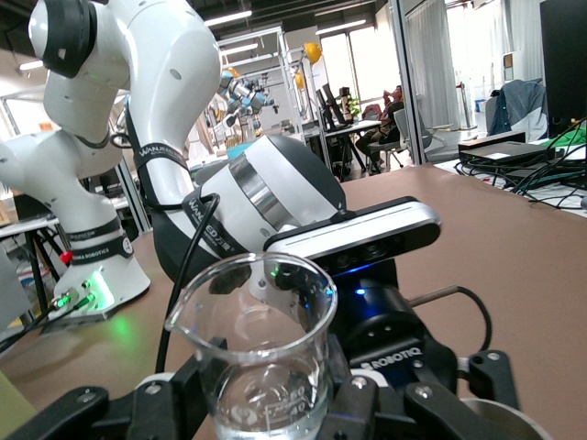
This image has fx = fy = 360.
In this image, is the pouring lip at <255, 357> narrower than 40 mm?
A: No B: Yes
A

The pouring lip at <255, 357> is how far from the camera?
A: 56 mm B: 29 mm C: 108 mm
C

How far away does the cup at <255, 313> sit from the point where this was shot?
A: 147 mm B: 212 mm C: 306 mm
A

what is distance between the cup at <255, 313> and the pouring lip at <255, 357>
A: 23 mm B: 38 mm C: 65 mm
B

